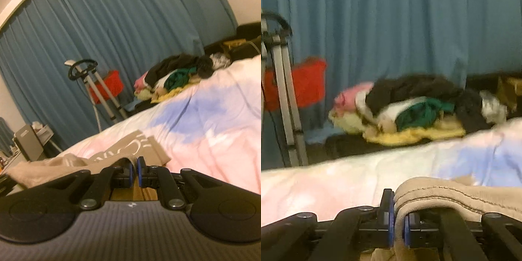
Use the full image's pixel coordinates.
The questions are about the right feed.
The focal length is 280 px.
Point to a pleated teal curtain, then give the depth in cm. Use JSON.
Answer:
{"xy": [321, 18], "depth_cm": 144.0}

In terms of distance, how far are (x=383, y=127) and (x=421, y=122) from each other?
175 mm

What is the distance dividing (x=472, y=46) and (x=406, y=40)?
49.5 cm

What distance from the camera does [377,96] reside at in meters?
1.257

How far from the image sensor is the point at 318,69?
1180mm

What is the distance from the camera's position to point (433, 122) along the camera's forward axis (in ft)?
4.291

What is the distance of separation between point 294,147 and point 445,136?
2.160ft

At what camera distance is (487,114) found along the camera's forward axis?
1.364 m

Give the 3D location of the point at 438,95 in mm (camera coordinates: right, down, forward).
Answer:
(226, -170, 1318)

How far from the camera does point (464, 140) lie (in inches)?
25.74

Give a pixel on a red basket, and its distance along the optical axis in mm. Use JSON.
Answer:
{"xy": [303, 86], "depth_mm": 1184}

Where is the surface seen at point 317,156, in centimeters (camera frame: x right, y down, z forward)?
(-36.0, 12.5, 131.2)

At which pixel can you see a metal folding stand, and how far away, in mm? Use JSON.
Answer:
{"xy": [280, 93], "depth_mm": 999}

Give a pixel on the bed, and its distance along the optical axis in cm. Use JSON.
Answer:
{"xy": [266, 197], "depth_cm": 46.1}

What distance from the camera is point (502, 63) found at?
1.916 meters

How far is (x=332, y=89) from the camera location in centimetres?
158.6

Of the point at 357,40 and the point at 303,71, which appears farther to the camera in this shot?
the point at 357,40

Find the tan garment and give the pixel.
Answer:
(500,205)

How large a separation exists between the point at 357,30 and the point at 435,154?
118.2 cm

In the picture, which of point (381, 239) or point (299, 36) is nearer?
point (381, 239)

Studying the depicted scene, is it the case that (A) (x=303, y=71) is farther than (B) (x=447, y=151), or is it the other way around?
(A) (x=303, y=71)

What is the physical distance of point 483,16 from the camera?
1747 mm
